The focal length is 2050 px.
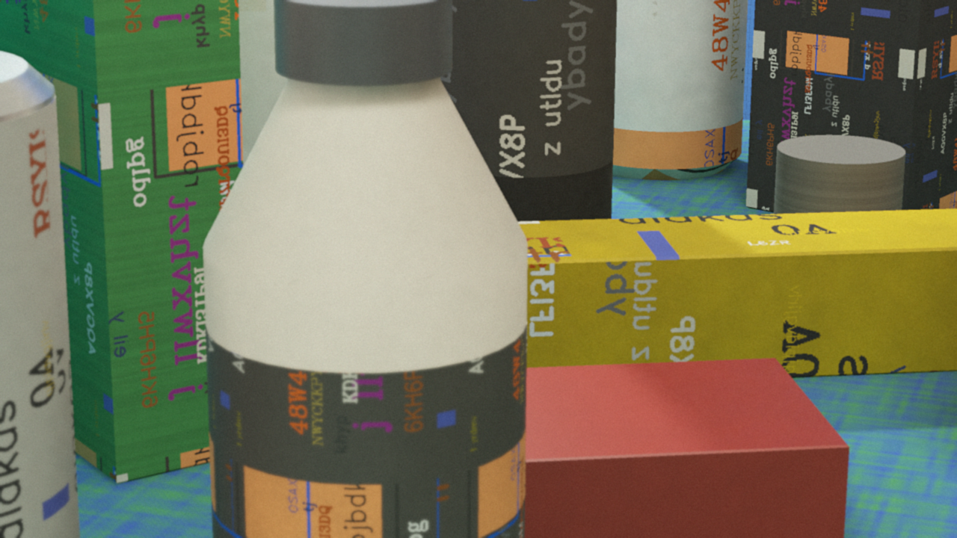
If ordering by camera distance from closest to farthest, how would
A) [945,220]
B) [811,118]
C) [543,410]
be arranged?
[543,410] → [945,220] → [811,118]

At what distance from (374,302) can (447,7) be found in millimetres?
51

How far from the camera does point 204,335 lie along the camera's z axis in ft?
1.677

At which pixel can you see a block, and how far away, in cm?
[679, 453], 44.5 cm

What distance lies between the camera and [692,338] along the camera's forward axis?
0.578m

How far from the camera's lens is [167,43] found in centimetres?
48.6

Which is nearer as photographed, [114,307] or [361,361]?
[361,361]

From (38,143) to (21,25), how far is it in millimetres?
201

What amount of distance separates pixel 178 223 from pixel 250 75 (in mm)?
83

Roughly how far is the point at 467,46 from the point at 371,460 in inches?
12.56

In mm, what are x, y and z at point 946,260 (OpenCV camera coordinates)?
(133, -2, 581)

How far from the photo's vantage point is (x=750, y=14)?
1.200m

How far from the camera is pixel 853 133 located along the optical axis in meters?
0.732

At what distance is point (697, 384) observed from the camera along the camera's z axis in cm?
48.7

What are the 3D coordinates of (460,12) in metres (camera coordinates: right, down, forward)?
(-0.005, -0.080, 0.639)

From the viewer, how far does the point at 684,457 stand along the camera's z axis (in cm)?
44.6

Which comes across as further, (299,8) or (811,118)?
(811,118)

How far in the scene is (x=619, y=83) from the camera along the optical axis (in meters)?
0.796
